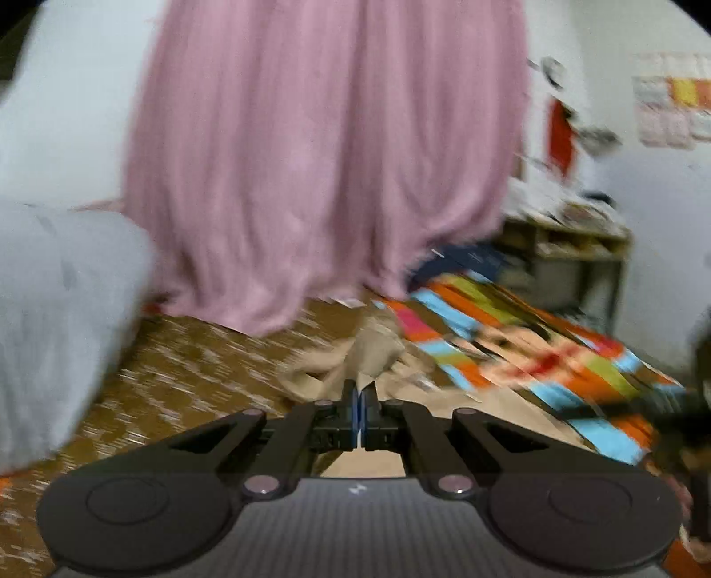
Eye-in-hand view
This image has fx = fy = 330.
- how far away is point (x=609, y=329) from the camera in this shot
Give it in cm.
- 179.9 centimeters.
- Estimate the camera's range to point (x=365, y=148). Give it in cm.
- 109.3 centimeters.
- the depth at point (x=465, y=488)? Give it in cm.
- 5.6 centimeters.
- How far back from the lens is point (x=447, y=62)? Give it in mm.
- 1150 millimeters.
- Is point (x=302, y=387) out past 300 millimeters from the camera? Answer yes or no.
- Yes.
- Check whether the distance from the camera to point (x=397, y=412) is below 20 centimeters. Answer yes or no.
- Yes.
